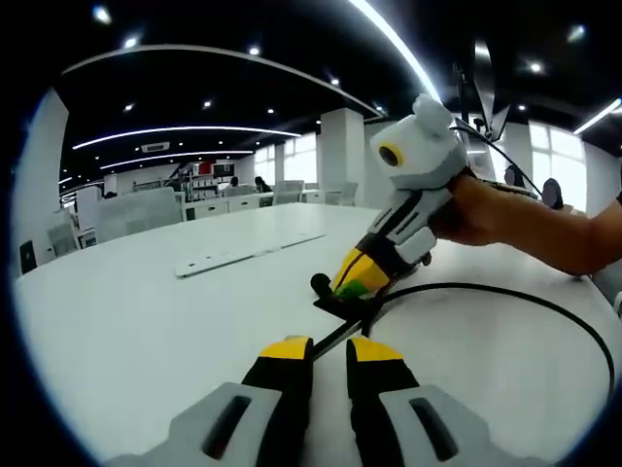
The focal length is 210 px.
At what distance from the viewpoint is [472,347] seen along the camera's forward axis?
10.2 cm

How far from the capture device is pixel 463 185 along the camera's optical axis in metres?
0.143

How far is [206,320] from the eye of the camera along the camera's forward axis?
0.144m

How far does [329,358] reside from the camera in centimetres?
11.4

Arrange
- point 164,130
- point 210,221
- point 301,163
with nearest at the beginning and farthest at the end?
point 210,221 < point 164,130 < point 301,163

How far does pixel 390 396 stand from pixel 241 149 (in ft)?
22.144

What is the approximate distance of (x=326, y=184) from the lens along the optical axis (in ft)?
14.504

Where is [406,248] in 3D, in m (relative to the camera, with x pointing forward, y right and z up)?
(0.147, 0.061, -0.007)

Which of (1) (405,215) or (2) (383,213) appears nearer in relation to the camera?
(1) (405,215)

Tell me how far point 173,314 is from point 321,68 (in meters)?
3.502

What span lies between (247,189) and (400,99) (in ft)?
11.882

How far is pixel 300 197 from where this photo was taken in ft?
8.737

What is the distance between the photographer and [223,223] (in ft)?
1.923

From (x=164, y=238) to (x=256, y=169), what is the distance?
5.887m

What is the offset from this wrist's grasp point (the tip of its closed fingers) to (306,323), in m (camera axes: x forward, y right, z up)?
(0.026, -0.012, -0.015)

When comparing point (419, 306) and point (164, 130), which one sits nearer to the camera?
point (419, 306)

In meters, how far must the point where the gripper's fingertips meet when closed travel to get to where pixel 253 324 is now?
0.061

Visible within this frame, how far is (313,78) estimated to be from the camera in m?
2.473

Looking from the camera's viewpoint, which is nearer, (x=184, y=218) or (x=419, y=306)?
(x=419, y=306)

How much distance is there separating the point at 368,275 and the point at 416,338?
6.2cm

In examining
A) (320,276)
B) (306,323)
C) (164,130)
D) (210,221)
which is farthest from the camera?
(164,130)

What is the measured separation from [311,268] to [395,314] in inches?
5.09

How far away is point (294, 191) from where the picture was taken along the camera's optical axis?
8.414ft

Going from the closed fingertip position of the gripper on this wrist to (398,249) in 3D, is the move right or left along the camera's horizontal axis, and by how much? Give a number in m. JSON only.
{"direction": "right", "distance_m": 0.059}

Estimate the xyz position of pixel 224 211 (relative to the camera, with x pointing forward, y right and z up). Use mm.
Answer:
(2021, -1086, 301)

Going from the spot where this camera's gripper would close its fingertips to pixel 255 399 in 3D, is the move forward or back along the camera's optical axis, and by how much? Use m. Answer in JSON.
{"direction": "back", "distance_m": 0.072}

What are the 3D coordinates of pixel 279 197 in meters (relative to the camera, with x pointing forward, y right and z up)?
(2.434, -0.562, 0.505)
